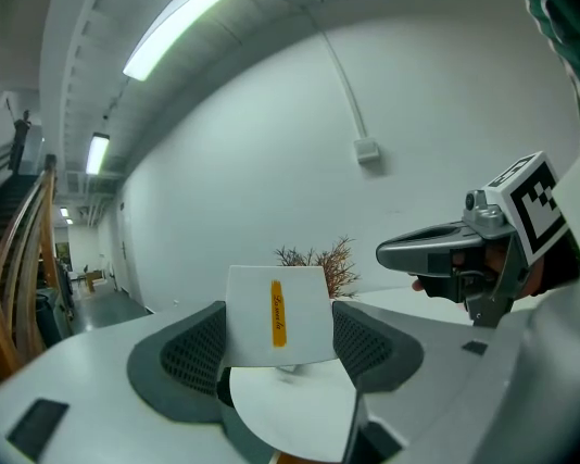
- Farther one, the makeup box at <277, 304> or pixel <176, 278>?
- That would be pixel <176, 278>.
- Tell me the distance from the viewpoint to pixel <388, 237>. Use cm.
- Roughly 62.5cm from the viewpoint.
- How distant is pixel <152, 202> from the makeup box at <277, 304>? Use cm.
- Close to 206.6cm.
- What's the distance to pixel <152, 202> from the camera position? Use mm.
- It's roughly 1461mm from the lens.
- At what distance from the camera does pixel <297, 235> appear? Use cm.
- Roughly 79.0cm from the viewpoint.
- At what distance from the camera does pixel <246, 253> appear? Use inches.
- Depth: 36.7in.
